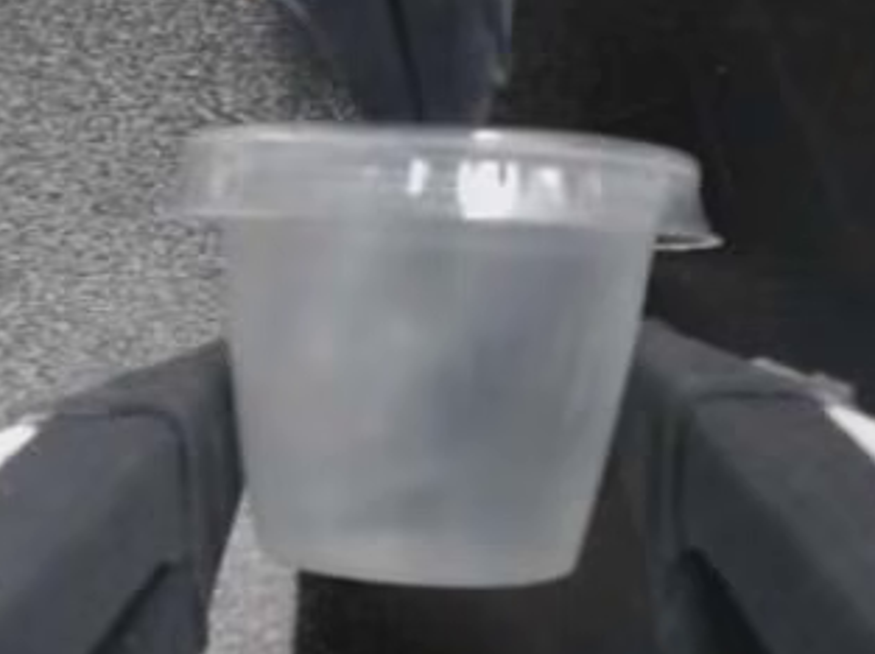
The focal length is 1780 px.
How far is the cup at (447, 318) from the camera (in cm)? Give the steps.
Physical span ≈ 2.8 cm
Opposite edges: (447, 129), (447, 585)
Span in the image = 585 − 129 = 456 px
Distance from the camera = focal length × physical span ÷ span in the image = 1780 × 2.8 ÷ 456 = 10.9 cm
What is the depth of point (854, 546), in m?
0.080
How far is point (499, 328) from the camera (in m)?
0.105
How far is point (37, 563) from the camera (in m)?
0.081
